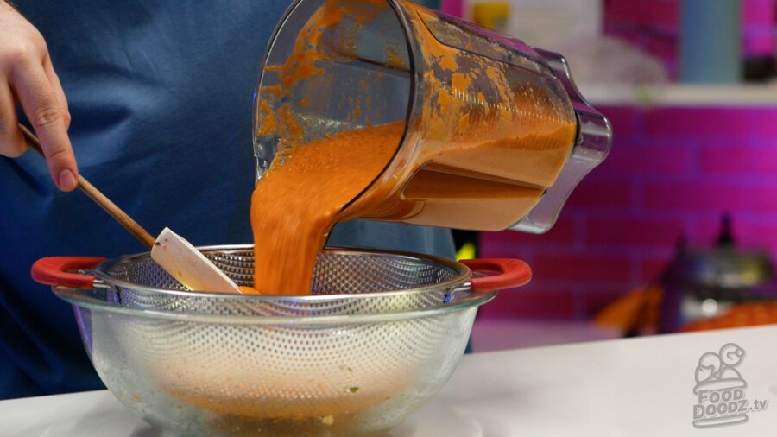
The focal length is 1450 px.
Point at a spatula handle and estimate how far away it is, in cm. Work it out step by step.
Position in the image: (98, 199)
Edge pixels: (19, 128), (152, 245)
Size in pixels = √((152 - 19)² + (245 - 128)²) = 177 px
Real size ≈ 11.1 cm
Distance = focal length × real size / size in pixels = 1450 × 11.1 / 177 = 90.9 cm
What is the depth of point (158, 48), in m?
1.082
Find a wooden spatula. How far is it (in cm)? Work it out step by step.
Position in the image: (161, 245)
Edge pixels: (19, 128), (238, 292)
Size in pixels = √((238 - 19)² + (292 - 128)²) = 274 px
Real size ≈ 16.5 cm
Distance = focal length × real size / size in pixels = 1450 × 16.5 / 274 = 87.3 cm
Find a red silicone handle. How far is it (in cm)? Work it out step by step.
Position in the image: (60, 274)
Edge pixels: (30, 272), (104, 260)
Size in pixels = √((104 - 30)² + (272 - 260)²) = 75 px
Real size ≈ 4.3 cm
Distance = focal length × real size / size in pixels = 1450 × 4.3 / 75 = 83.1 cm
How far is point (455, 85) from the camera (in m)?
0.840
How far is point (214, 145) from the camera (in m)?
1.089
